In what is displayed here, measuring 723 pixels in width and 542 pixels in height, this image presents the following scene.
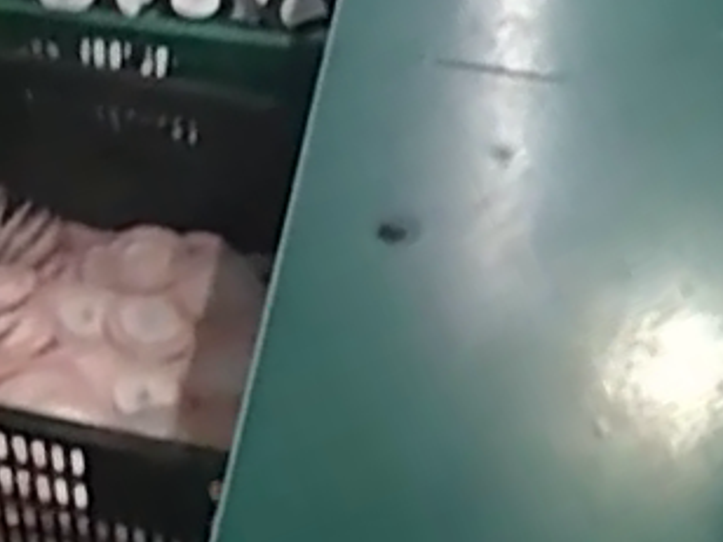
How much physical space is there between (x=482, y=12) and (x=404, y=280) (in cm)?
27.0

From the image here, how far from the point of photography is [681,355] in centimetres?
92.2

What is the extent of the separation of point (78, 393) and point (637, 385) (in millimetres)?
722

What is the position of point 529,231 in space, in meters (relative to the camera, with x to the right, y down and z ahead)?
(0.116, -0.028, 0.962)

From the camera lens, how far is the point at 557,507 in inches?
36.23

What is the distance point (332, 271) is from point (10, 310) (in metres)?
0.70

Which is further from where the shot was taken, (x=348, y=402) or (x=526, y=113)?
(x=526, y=113)

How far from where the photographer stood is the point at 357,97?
3.342ft

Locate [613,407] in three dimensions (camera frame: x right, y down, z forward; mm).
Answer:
(167, 90, 922)

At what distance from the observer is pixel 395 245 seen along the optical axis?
0.96 metres

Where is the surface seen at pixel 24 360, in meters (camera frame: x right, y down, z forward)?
(-0.365, 0.097, 1.488)

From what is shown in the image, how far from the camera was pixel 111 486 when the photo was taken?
1.28 metres

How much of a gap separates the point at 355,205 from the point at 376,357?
0.359ft

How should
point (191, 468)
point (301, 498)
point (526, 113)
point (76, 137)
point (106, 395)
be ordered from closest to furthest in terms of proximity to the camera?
1. point (301, 498)
2. point (526, 113)
3. point (191, 468)
4. point (106, 395)
5. point (76, 137)

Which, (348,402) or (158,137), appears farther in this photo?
(158,137)

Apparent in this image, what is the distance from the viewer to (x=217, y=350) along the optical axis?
61.90 inches

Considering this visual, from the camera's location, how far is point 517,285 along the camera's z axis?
94.4 centimetres

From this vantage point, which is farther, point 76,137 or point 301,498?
point 76,137

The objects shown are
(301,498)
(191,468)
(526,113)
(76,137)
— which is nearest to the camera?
(301,498)

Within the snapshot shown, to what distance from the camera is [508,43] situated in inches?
43.24

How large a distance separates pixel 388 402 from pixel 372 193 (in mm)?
149

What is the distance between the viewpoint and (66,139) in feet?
5.39

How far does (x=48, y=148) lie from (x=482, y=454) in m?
0.89
